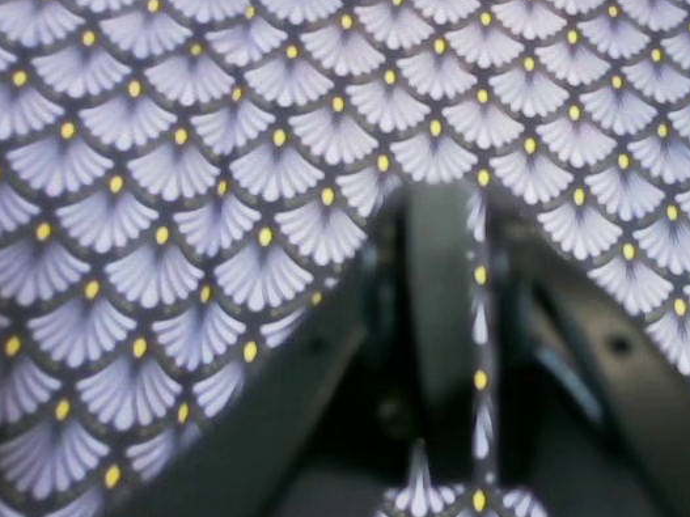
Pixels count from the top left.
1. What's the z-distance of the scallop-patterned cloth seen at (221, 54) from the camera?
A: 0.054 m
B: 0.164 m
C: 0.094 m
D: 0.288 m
D
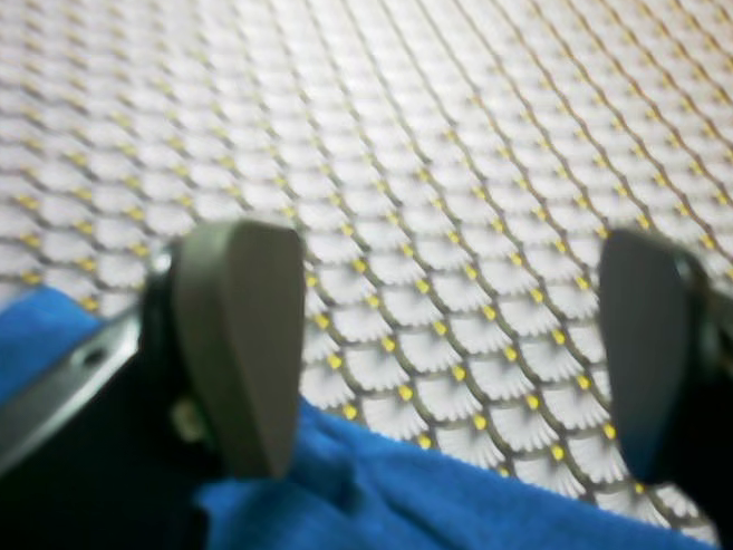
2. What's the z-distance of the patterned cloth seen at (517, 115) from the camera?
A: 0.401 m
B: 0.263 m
A
